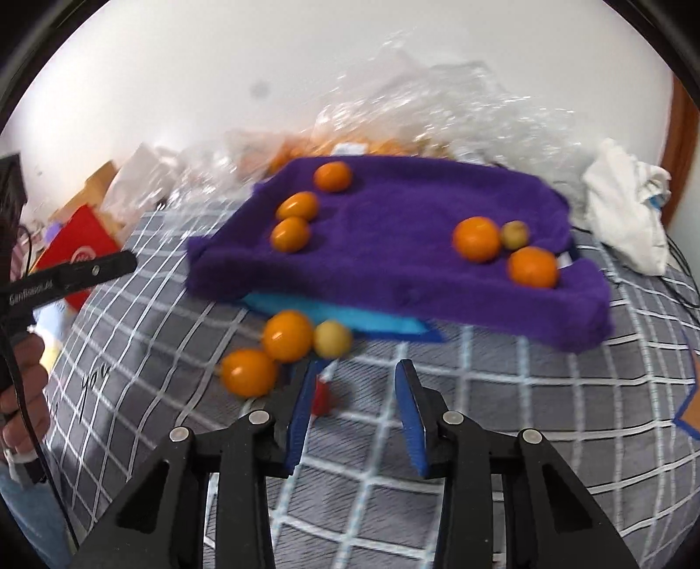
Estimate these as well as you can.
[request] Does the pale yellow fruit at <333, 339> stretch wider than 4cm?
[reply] no
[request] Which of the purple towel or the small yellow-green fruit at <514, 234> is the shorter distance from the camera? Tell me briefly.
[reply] The small yellow-green fruit, by the look of it.
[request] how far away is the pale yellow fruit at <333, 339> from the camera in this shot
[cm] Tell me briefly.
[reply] About 16.5cm from the camera.
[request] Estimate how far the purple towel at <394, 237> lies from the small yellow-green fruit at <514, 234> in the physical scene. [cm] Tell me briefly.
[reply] Just about 11.1cm.
